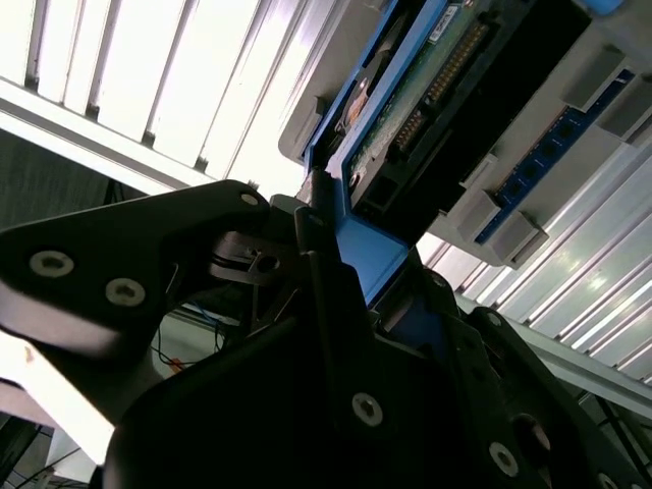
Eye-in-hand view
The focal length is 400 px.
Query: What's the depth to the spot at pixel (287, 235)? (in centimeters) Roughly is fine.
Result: 11 cm.
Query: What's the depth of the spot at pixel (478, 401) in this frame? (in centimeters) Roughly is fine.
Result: 8 cm.
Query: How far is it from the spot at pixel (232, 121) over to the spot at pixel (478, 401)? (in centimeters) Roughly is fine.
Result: 25 cm.
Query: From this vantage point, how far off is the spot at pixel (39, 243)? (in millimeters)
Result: 68 mm.
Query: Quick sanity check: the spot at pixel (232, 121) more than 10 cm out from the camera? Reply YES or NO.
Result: YES.
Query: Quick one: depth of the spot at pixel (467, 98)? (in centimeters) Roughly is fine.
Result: 10 cm.
